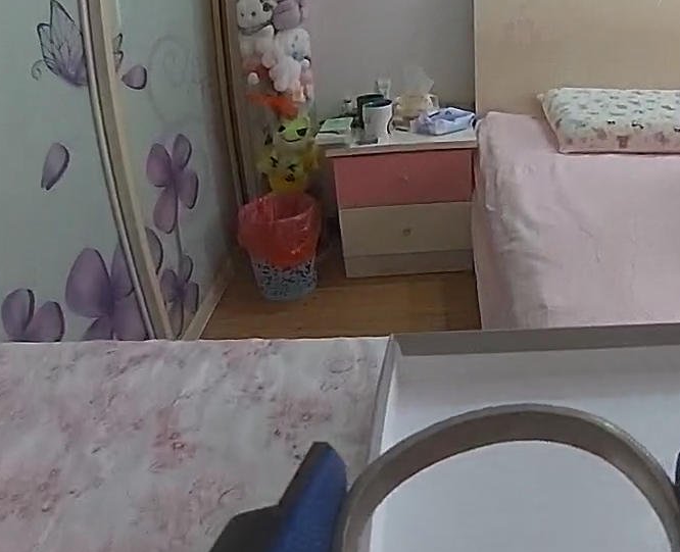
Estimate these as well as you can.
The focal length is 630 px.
Question: How far does the camera sit from the surface at (402, 186) in meters? Tell me briefly.
Answer: It's 1.94 m away.

Question: Could you estimate how far the surface at (200, 198) is from the camera in meters? Tell me briefly.
Answer: Close to 1.99 m.

Question: I need to know which of the surface at (320, 265) and the surface at (53, 49) is farther from the camera. Tell me briefly.
Answer: That's the surface at (320, 265).

Question: Can you see whether the surface at (277, 409) or the surface at (230, 29) is farther from the camera? Tell me briefly.
Answer: The surface at (230, 29) is further.

Question: Straight-line distance, the surface at (402, 186) to the surface at (200, 198) in meters? Tell me briefly.
Answer: Looks like 0.65 m.

Question: Given 1 m, is the surface at (208, 182) nearer the camera than that?
Answer: No.

Question: Measure the straight-line distance from the surface at (208, 182) to the surface at (320, 265). Give it in meters. Tell me briefly.
Answer: Straight line: 0.49 m.

Question: How far from the surface at (230, 29) is the surface at (277, 409) in meters? Tell me briefly.
Answer: The distance is about 2.04 m.

